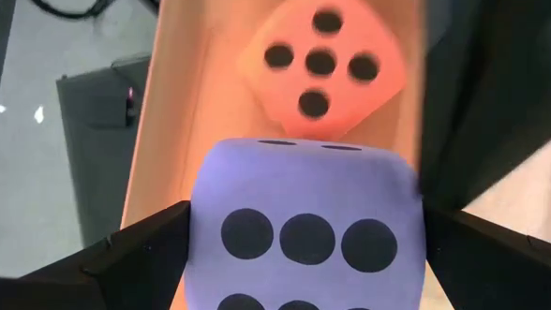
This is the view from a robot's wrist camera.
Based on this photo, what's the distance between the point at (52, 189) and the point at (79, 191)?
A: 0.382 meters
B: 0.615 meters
B: 0.615 meters
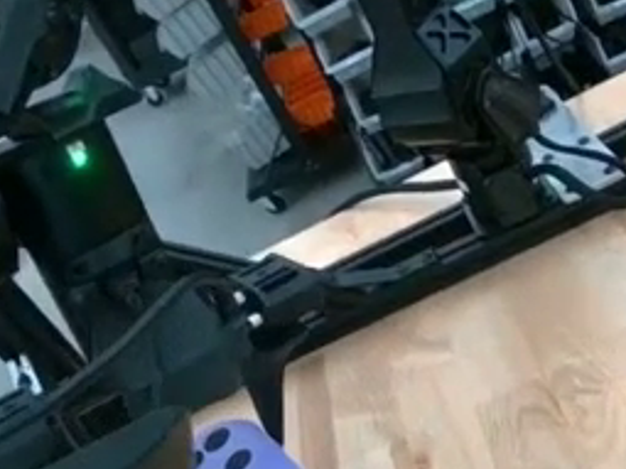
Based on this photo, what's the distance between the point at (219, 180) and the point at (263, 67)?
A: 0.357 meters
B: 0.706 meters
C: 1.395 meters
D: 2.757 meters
B: 0.706 meters
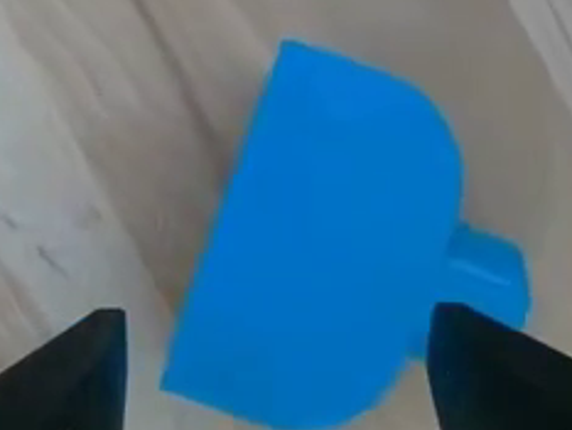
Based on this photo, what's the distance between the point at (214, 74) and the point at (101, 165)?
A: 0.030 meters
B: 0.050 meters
A: 0.030 meters
